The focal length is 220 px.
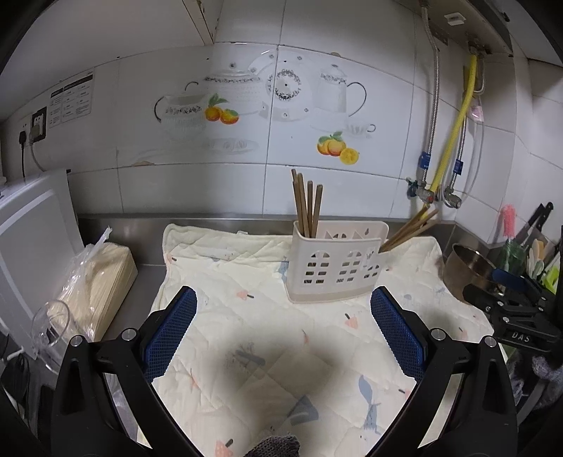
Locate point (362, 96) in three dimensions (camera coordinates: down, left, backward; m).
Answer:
(-0.277, -0.168, -0.376)

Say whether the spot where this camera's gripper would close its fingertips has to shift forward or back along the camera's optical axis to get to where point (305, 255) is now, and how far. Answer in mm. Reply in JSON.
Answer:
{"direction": "forward", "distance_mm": 211}

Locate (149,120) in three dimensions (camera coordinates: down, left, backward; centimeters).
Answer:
(-20.9, 26.2, -32.7)

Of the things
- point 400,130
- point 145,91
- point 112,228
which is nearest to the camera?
point 145,91

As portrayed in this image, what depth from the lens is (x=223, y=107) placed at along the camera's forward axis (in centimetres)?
34.9

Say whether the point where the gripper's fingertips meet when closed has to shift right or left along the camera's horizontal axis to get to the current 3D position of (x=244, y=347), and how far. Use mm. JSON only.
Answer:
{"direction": "left", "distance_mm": 59}

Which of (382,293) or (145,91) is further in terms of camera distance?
(145,91)

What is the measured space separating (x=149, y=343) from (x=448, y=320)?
51.8 centimetres

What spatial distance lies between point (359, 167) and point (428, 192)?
18.5 cm

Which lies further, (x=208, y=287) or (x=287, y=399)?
(x=208, y=287)

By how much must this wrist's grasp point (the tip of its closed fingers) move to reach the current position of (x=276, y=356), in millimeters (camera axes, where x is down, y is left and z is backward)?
(158, 10, -151)

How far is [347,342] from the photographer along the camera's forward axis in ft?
1.022

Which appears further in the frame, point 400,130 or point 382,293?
point 400,130

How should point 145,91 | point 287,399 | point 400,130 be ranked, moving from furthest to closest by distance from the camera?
1. point 400,130
2. point 145,91
3. point 287,399

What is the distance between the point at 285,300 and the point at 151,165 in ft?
1.245

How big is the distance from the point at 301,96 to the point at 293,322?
0.416m

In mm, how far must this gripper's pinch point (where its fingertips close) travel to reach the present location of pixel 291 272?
260

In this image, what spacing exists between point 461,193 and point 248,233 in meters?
0.690

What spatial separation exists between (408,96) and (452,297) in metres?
0.507

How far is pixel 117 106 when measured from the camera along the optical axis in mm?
292

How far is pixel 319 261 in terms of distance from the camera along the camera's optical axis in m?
0.350

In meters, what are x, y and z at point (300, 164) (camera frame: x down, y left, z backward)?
(-0.128, -0.035, -0.428)

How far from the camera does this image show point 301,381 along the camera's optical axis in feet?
0.807

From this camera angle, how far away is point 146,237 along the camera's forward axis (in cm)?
40.5

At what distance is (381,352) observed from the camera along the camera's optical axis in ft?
0.950

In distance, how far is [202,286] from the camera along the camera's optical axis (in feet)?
1.261

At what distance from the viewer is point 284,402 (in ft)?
0.702
